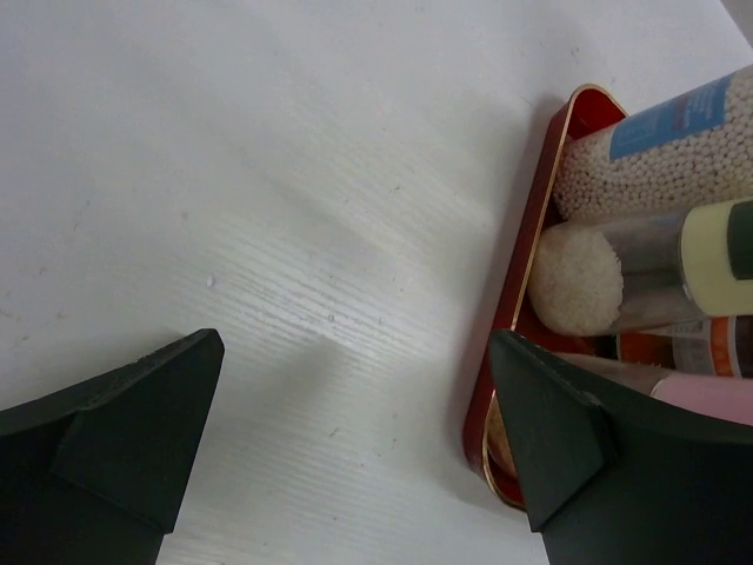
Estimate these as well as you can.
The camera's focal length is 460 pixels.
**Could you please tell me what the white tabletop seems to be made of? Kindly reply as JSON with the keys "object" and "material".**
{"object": "white tabletop", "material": "wood"}

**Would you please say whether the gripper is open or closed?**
It is open.

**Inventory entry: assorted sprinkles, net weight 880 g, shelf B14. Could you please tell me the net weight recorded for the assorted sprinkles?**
The recorded net weight is 880 g.

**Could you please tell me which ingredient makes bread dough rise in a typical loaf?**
Yeast

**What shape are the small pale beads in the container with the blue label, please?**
Round, like little balls

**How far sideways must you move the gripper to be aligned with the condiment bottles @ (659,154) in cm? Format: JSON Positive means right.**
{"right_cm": 14.1}

